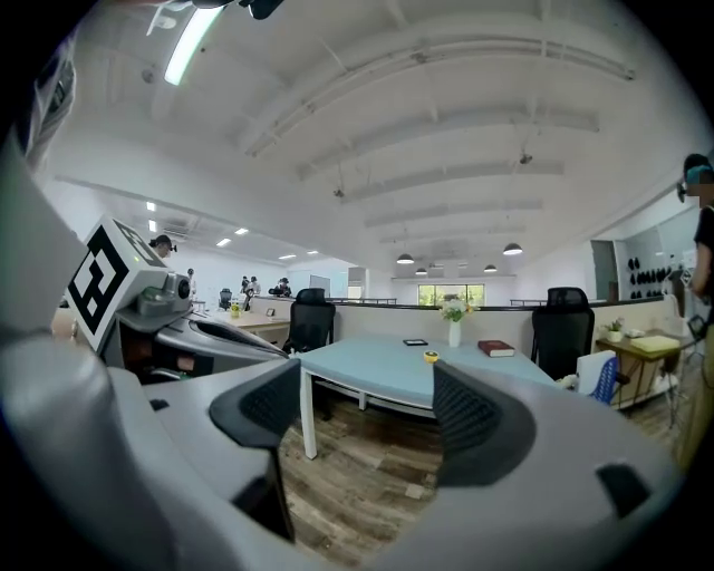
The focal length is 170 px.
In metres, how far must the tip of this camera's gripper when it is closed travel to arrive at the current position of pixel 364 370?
0.69

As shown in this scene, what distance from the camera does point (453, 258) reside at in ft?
20.22

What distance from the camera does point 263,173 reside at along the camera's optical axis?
8.319ft

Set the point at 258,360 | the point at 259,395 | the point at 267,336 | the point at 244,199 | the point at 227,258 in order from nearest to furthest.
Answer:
the point at 259,395
the point at 258,360
the point at 267,336
the point at 244,199
the point at 227,258

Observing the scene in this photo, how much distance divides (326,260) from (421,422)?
5.59 m

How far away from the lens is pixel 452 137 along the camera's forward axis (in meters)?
2.12

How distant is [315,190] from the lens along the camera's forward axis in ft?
11.95

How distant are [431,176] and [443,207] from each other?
1334 millimetres

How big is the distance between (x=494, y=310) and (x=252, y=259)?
6599 millimetres

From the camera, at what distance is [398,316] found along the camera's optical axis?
1.39m

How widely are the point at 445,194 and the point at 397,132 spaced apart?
222.9 cm

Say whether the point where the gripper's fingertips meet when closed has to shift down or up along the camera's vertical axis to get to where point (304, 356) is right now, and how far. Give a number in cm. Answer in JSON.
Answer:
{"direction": "down", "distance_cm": 34.5}

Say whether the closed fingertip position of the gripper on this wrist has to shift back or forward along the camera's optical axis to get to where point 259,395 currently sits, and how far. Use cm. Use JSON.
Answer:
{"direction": "back", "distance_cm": 5.2}

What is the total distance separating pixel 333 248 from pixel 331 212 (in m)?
0.96

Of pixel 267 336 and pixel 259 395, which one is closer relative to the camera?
pixel 259 395

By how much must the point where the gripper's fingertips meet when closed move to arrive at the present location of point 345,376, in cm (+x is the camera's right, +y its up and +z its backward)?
(-6.7, -34.7, -54.7)

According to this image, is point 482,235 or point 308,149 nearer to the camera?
point 308,149

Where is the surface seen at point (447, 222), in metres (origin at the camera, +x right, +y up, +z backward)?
(2.637, 1.841, -4.746)

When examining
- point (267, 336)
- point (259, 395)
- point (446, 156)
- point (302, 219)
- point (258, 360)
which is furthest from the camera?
point (302, 219)

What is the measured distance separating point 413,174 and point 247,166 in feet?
10.96

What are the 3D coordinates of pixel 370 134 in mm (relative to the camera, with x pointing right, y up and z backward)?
(133, 2446, -2262)

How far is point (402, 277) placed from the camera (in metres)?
7.33

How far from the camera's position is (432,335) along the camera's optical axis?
124.2 cm

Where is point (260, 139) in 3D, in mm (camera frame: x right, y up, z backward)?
(-1590, 2207, -1907)

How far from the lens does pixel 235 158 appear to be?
2033 millimetres

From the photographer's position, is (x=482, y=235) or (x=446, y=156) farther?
(x=482, y=235)

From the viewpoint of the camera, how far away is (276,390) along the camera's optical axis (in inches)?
2.52
